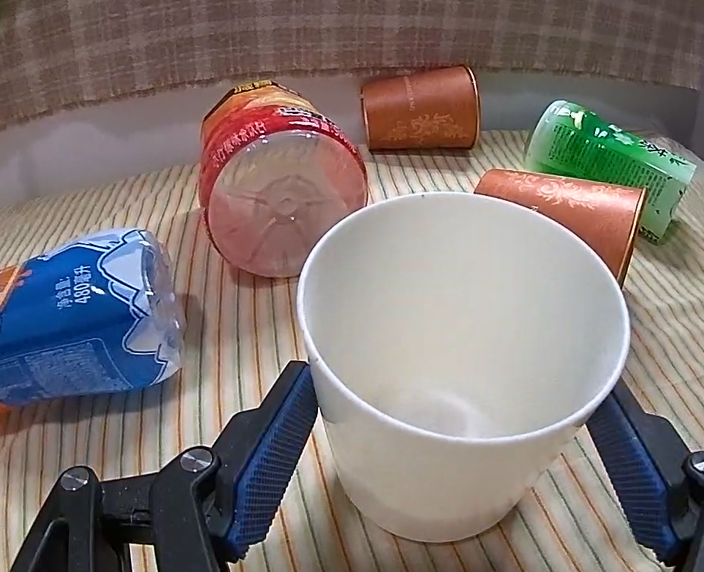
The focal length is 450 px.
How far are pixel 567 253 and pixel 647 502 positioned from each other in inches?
2.73

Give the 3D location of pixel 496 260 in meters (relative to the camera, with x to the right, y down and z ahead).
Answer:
(0.043, -0.008, 0.129)

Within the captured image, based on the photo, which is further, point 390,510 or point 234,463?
point 390,510

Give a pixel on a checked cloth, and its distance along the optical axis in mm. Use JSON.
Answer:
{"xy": [299, 5], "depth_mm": 280}

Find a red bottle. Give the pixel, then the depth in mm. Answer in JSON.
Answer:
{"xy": [281, 180], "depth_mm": 203}

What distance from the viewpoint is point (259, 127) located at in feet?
0.624

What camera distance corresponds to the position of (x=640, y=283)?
23.4 cm

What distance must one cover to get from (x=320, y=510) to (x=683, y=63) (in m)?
0.550

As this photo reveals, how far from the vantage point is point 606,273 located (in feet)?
0.323

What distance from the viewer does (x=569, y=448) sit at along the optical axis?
161 mm

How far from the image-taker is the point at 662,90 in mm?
396

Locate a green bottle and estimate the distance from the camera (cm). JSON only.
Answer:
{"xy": [613, 166], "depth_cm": 25.5}

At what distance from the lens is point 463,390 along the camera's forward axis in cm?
16.1

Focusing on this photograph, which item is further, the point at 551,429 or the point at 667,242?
the point at 667,242

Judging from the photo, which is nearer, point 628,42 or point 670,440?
point 670,440

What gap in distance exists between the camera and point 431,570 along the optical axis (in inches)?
5.14

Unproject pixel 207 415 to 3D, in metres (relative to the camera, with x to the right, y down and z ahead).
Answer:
(-0.062, 0.054, 0.178)

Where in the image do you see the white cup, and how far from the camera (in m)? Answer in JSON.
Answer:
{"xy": [460, 370], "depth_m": 0.159}

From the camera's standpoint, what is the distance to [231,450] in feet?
0.277

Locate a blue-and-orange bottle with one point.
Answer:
(50, 326)

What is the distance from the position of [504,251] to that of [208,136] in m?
0.173

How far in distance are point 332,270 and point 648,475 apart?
0.087 m
